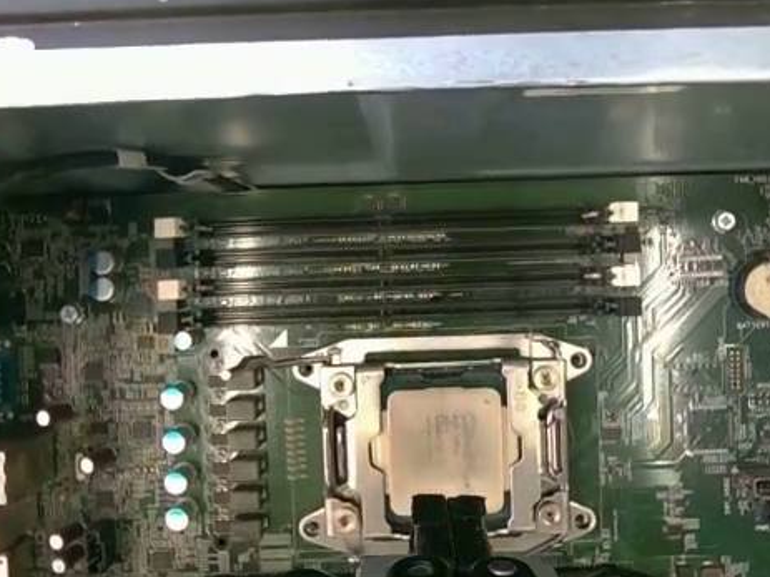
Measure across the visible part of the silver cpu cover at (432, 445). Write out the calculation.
Actual size ≈ 8.1 cm
Edges: (325, 449), (566, 442)
Size in pixels = √((566 − 325)² + (449 − 442)²) = 241 px
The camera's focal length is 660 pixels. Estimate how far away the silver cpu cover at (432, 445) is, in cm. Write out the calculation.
Depth = focal length × actual size ÷ size in pixels = 660 × 8.1 ÷ 241 = 22.2 cm
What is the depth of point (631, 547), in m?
0.23
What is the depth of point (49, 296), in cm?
23.0
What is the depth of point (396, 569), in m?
0.12
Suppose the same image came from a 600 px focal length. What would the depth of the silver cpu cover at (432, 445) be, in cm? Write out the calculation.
Depth = focal length × actual size ÷ size in pixels = 600 × 8.1 ÷ 241 = 20.2 cm
